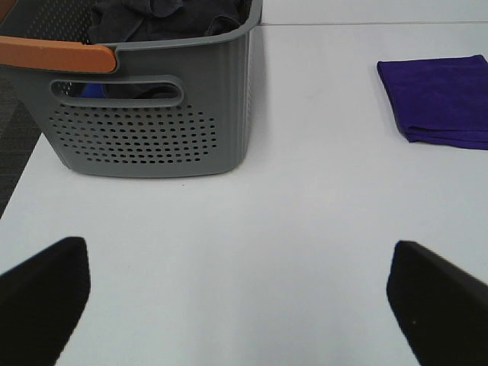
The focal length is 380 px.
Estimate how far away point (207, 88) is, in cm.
35.4
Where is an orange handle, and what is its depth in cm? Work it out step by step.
Pixel: (57, 53)
Opposite edges: (56, 70), (58, 41)
Apparent span = sqrt((58 - 56)**2 + (70 - 41)**2) = 29 px
Real span ~ 2.5 cm
Depth = focal length * real span / apparent span = 380 * 2.5 / 29 = 32.8 cm
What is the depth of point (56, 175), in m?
0.477
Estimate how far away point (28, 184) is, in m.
0.469
